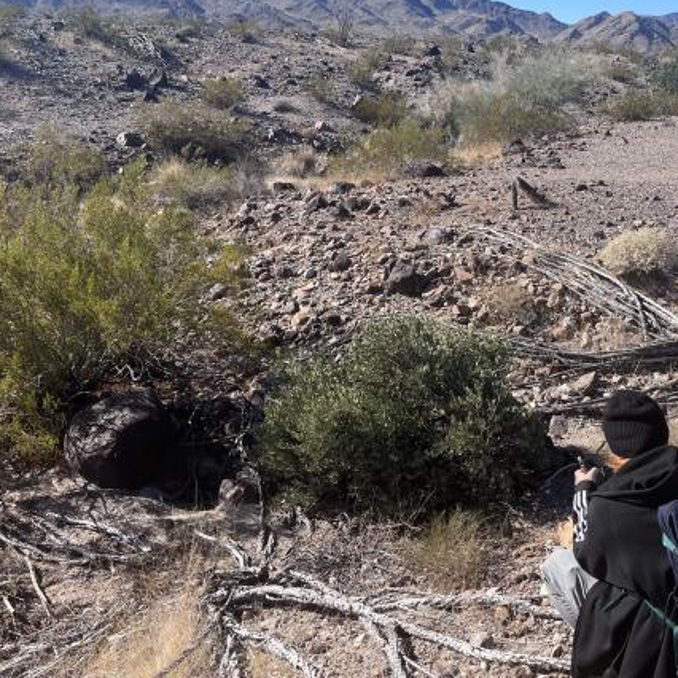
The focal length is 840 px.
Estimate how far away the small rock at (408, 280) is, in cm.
705.5
